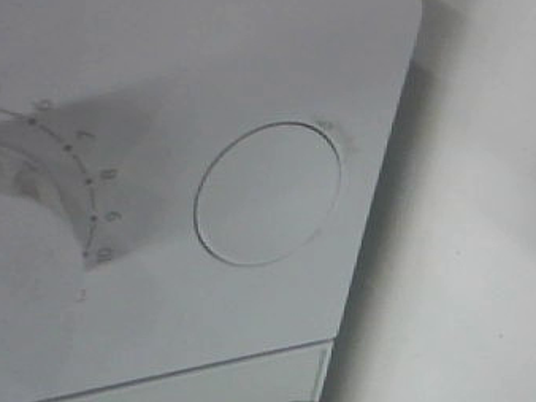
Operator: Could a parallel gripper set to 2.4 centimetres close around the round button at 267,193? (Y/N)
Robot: N.
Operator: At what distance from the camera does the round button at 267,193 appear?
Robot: About 169 millimetres.
